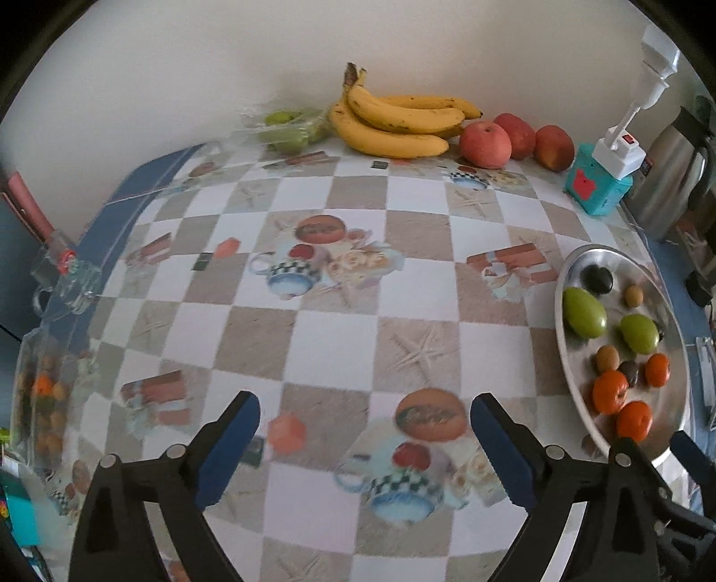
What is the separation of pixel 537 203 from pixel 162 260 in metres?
0.48

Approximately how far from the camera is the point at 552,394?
18.0 centimetres

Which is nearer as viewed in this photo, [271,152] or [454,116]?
[454,116]

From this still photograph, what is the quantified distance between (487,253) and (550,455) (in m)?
0.22

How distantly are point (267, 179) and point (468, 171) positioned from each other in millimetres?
264

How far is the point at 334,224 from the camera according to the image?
0.27 m

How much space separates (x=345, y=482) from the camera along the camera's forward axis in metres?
0.16

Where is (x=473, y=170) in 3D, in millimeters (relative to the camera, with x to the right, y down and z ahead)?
(149, -195, 311)

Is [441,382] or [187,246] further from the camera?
[187,246]

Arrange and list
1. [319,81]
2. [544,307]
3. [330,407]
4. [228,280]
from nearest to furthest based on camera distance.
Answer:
[330,407] < [544,307] < [228,280] < [319,81]

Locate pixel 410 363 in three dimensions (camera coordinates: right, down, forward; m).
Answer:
(0.036, 0.036, 0.201)

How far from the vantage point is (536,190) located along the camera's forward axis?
293 mm

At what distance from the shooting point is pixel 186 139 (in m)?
0.41

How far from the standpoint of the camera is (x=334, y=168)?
0.32m

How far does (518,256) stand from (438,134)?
0.21 m

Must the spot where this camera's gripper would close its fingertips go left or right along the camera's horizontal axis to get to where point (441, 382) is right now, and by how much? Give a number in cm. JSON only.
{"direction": "right", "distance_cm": 5.8}

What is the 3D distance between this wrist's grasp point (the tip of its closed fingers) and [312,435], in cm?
7.9

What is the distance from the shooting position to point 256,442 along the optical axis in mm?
178

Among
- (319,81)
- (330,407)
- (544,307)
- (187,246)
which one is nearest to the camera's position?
(330,407)

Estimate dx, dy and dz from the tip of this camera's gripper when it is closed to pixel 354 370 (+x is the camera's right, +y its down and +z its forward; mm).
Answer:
(-6, 6, 70)

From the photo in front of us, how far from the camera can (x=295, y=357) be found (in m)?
0.21

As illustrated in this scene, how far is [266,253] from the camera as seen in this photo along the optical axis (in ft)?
0.85

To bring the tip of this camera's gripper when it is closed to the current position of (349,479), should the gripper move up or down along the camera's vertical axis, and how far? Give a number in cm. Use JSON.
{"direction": "down", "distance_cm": 7.7}

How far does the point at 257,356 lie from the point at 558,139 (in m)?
0.50

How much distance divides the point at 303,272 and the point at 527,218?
25.9 centimetres

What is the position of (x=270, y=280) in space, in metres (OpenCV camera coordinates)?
(-0.085, -0.032, 0.242)
